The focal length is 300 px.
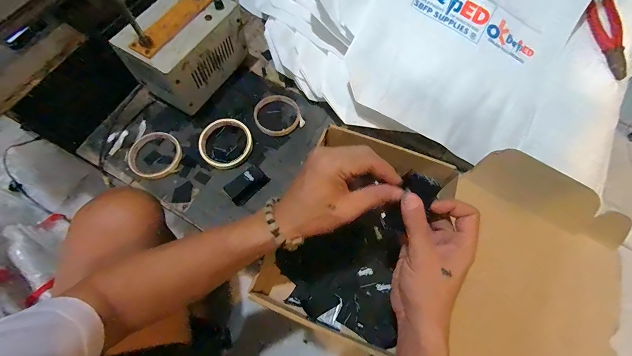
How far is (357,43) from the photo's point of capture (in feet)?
1.544

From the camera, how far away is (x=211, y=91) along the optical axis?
0.542 metres

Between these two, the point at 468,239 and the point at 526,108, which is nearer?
the point at 468,239

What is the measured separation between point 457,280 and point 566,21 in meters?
0.530

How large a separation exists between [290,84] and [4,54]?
500 mm

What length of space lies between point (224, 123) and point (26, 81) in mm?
398

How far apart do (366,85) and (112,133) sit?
0.452 metres

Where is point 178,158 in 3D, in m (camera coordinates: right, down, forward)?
(-0.232, -0.032, 0.502)

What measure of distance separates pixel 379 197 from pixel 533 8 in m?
0.490

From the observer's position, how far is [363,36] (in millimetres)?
473

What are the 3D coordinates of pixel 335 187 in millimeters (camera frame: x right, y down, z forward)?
(19, 9, 288)

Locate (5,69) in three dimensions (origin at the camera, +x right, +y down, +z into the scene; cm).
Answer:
(-56.7, -19.7, 54.2)

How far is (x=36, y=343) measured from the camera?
24.8 cm

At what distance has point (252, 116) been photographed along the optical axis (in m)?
0.535

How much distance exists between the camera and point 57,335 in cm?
26.1

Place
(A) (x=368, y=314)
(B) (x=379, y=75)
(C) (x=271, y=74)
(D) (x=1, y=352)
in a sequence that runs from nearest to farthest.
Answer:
1. (D) (x=1, y=352)
2. (A) (x=368, y=314)
3. (B) (x=379, y=75)
4. (C) (x=271, y=74)

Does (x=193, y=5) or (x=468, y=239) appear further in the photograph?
(x=193, y=5)

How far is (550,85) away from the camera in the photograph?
1.650ft

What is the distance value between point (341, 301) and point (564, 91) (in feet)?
1.661

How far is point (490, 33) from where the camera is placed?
49.7 cm

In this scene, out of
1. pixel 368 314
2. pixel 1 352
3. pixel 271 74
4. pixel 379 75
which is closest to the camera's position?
pixel 1 352

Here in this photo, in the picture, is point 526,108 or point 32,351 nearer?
point 32,351

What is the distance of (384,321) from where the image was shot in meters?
0.399
